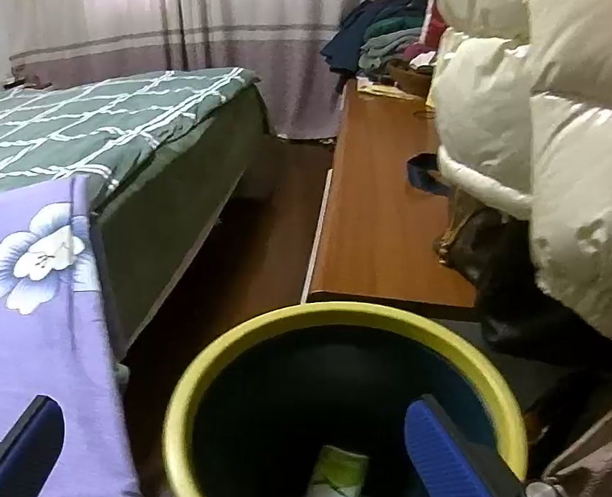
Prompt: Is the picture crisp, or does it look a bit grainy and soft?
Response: It looks a bit grainy and soft, especially toward the back of the room.

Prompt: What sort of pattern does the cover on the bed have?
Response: It has white crisscrossing lines on a green background.

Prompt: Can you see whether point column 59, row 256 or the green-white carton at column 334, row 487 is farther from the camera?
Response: The green-white carton at column 334, row 487

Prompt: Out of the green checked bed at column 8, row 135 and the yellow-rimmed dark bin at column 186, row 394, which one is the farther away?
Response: The green checked bed

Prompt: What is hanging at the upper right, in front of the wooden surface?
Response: A cream puffy jacket

